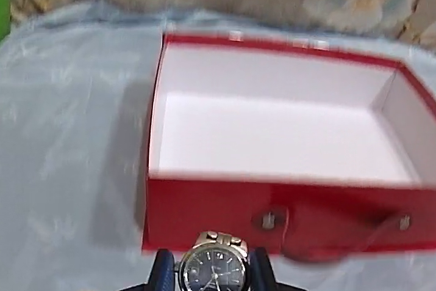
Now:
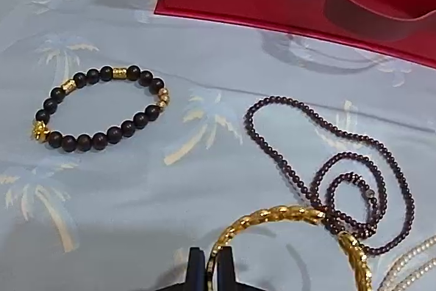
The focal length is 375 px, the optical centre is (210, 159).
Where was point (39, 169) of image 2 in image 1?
out of view
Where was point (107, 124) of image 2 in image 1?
out of view
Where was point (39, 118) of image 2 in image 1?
out of view
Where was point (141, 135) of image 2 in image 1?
out of view
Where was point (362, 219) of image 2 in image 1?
out of view
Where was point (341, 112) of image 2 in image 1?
out of view
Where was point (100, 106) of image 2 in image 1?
out of view
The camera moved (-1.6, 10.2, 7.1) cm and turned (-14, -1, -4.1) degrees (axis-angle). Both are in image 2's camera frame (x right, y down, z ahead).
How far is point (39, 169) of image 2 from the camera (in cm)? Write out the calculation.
In image 1: out of view, so can't triangulate
Depth ≈ 17.3 cm
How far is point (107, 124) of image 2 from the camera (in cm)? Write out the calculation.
In image 1: out of view, so can't triangulate
Depth ≈ 19.3 cm
